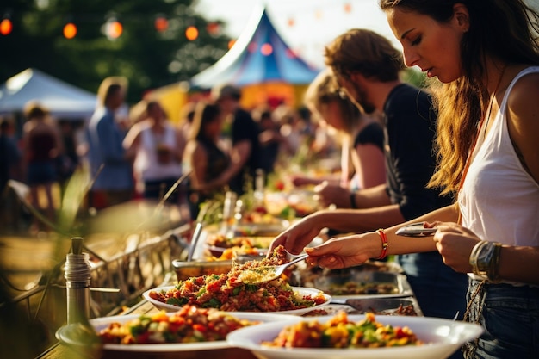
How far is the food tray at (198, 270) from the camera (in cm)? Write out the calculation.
Edges: (172, 267), (232, 267)
Actual size ≈ 20.8 cm
Size in pixels = 232 - 172 = 60 px
Focal length ≈ 740 px
Distance from the camera = focal length · actual size / size in pixels = 740 · 20.8 / 60 = 256.5 cm
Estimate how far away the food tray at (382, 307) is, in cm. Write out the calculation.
Edges: (334, 303), (415, 307)
Actual size ≈ 28.4 cm
Size in pixels = √((415 - 334)² + (307 - 303)²) = 81 px
Distance from the camera = focal length · actual size / size in pixels = 740 · 28.4 / 81 = 259.5 cm
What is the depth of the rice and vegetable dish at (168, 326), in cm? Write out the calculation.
Edges: (107, 326), (257, 321)
Actual size ≈ 33.0 cm
Size in pixels = √((257 - 107)² + (326 - 321)²) = 150 px
Distance from the camera = focal length · actual size / size in pixels = 740 · 33.0 / 150 = 162.8 cm
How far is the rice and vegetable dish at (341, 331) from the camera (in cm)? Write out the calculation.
Edges: (263, 341), (421, 341)
Actual size ≈ 32.2 cm
Size in pixels = 421 - 263 = 158 px
Distance from the camera = focal length · actual size / size in pixels = 740 · 32.2 / 158 = 150.8 cm
